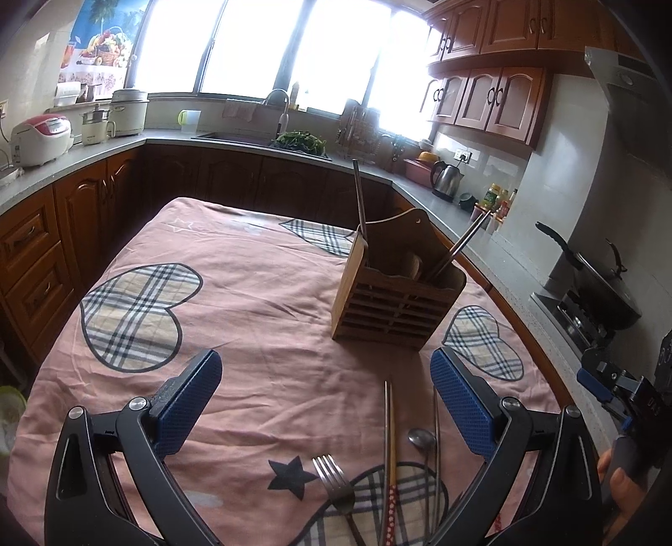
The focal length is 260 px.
1. Which object lies further away from the lens, the surface at (205,92) or the surface at (192,416)?
The surface at (205,92).
2. Can you tell how far the surface at (142,106) is from the camera?
1012 mm.
3. Depth reading at the surface at (420,489)?
183 mm.
4. how far away is the surface at (264,114) from the surface at (142,106)
849 mm.
5. Depth reading at the surface at (447,186)?
1391 mm.
6. The surface at (264,114) and the surface at (508,338): which is further from the camera?
The surface at (264,114).
